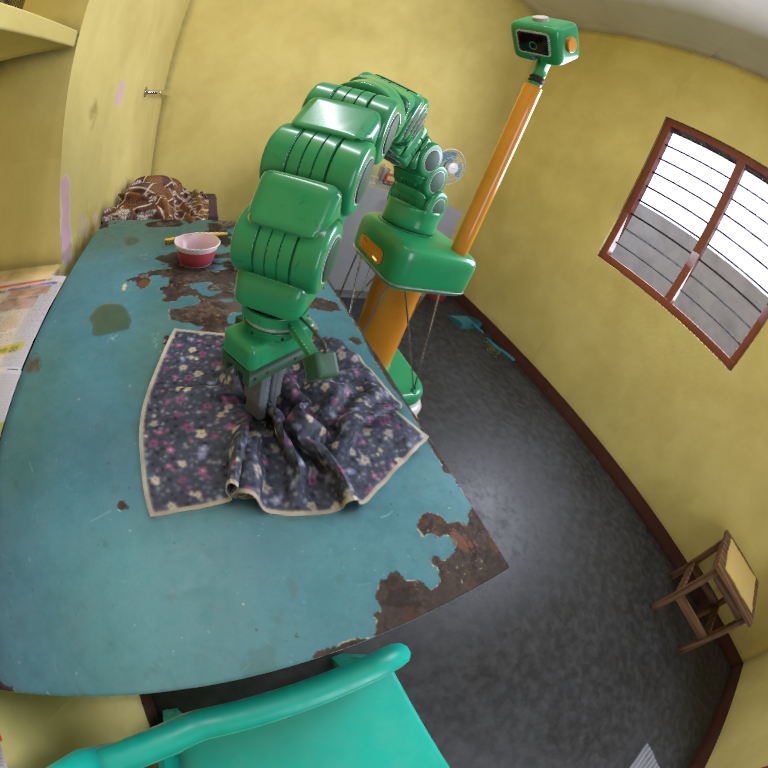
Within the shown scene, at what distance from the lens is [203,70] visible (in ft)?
4.00

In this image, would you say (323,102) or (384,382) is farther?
(384,382)

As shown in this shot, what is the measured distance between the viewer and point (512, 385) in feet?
7.39

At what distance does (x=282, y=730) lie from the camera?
13.95 inches

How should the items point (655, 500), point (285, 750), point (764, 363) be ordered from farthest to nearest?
point (655, 500)
point (764, 363)
point (285, 750)

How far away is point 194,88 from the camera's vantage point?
4.194ft

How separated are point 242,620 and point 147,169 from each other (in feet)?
7.04

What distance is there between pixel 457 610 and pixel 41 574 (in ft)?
3.88

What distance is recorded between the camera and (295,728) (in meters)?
0.36

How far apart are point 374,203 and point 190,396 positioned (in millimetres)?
1859

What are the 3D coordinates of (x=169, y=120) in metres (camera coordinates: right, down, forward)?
(-1.229, -1.509, 1.347)

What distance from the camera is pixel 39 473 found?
0.25m

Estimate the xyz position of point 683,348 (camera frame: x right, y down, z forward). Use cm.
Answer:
(165.0, -19.6, 144.0)

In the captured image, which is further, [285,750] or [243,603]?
[285,750]

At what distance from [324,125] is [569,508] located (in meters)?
1.86

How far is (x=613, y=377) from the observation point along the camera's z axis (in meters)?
1.85

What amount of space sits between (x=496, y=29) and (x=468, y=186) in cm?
139.7

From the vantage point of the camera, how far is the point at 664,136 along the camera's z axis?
1254mm

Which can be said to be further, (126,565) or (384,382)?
(384,382)

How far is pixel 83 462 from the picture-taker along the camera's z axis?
28.9cm

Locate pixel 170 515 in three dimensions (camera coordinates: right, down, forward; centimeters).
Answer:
(-21.9, 13.5, 29.8)

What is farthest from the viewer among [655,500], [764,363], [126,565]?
[655,500]

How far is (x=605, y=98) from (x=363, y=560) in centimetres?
283.8
